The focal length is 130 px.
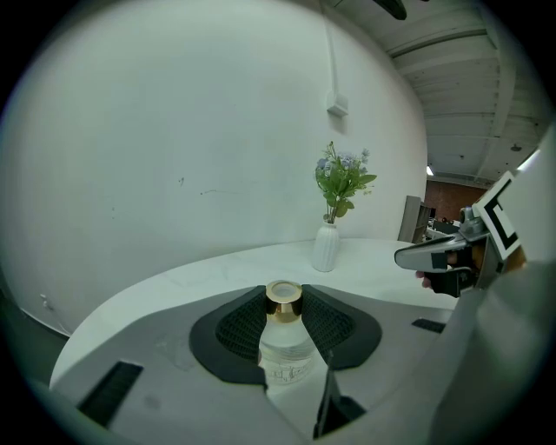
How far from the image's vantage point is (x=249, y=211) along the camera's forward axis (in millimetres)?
386

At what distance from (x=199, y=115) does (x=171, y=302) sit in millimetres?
442

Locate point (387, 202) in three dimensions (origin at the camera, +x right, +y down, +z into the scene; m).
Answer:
(0.680, -0.125, 0.693)

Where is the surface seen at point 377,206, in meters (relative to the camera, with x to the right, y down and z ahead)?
(0.561, -0.093, 0.650)

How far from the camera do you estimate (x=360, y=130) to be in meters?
0.483

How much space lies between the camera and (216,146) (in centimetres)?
30.4

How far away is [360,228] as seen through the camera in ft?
2.047

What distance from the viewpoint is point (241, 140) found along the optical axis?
1.067 feet

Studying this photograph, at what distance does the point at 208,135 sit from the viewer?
28.6 cm

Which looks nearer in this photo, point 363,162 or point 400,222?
point 363,162

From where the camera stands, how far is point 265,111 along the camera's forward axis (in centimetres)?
32.4

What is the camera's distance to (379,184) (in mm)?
616

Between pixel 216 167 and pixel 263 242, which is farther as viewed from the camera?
pixel 263 242

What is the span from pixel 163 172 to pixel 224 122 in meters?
0.210

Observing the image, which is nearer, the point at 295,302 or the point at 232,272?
the point at 295,302

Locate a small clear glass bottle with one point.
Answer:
(284, 341)

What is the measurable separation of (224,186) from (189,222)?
139 millimetres

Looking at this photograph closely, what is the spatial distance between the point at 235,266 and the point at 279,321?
251 millimetres
